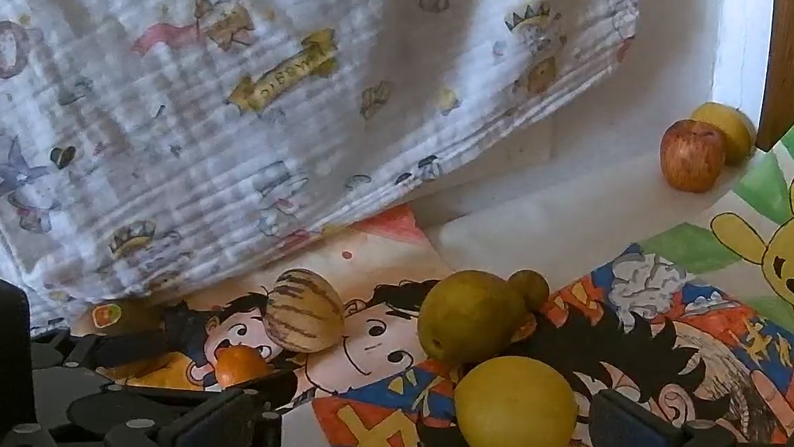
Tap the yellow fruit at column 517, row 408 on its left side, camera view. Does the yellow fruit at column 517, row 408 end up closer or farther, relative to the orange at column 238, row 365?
Farther
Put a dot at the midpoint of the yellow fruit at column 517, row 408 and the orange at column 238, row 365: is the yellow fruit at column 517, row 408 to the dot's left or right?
Right
